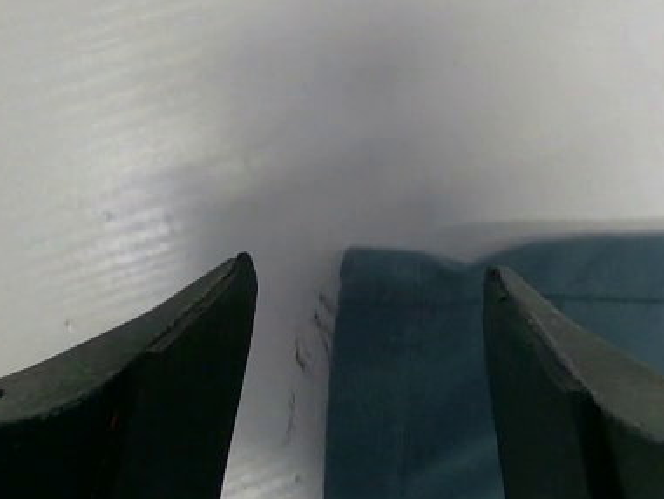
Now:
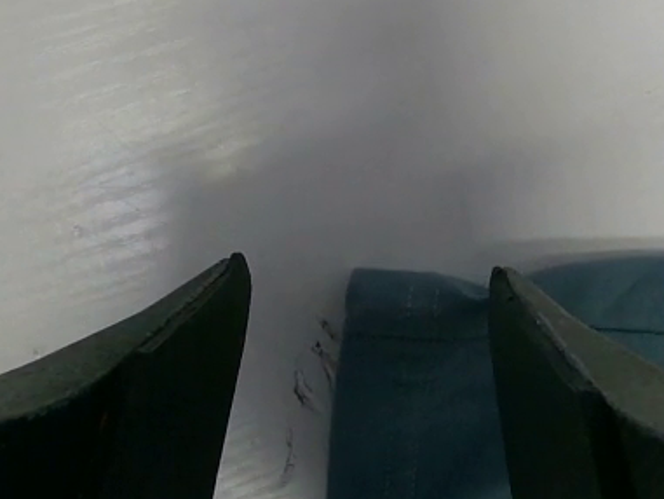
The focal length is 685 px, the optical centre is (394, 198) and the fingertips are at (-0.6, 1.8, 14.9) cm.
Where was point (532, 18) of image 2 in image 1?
[504, 34]
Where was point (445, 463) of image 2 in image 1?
[432, 419]
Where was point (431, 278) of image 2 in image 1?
[415, 255]
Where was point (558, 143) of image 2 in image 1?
[529, 142]
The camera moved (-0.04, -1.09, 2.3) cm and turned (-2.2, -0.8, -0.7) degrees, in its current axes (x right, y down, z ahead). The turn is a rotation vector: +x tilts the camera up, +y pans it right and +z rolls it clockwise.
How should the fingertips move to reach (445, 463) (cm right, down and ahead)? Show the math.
Same point in image 1: (432, 419)
Lens distortion: small
Without the rotation = (432, 419) rotated by (2.2, 0.8, 0.7) degrees = (439, 391)
Shift in y = 391 - 463 = -72 px
Pixels from centre = 391 - 198 = 193 px
Depth = (focal length · move down - pixels from centre · move ahead) / shift = (685 · (-1.09) - 193 · 2.3) / (-72) = (-746.65 - 443.9) / (-72) = -1190.55 / (-72) = 16.5 cm
Right of the camera = (x - centre x) · depth / focal length = (445 - 394) · 16.5 / 685 = 1.2 cm
Down from the camera = (y - centre y) · depth / focal length = (463 - 198) · 16.5 / 685 = 6.4 cm
From the fingertips = (right, down, depth) - fingertips = (1.2, 6.4, 16.5) - (-0.6, 1.8, 14.9) = (1.8, 4.6, 1.6) cm
If I closed now, would that point be between the fingertips? no
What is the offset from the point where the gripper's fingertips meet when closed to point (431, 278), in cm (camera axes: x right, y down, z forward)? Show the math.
Same point in image 1: (415, 255)
Lens distortion: small
Without the rotation = (415, 255) rotated by (2.2, 0.8, 0.7) degrees = (424, 229)
Shift in y = 229 - 278 = -49 px
Pixels from centre = 229 - 198 = 31 px
Depth = (focal length · move down - pixels from centre · move ahead) / shift = (685 · (-1.09) - 31 · 2.3) / (-49) = (-746.65 - 71.3) / (-49) = -817.95 / (-49) = 16.7 cm
Right of the camera = (x - centre x) · depth / focal length = (431 - 394) · 16.7 / 685 = 0.9 cm
Down from the camera = (y - centre y) · depth / focal length = (278 - 198) · 16.7 / 685 = 2.0 cm
From the fingertips = (right, down, depth) - fingertips = (0.9, 2.0, 16.7) - (-0.6, 1.8, 14.9) = (1.5, 0.2, 1.8) cm
If I closed now, would that point be between the fingertips? maybe
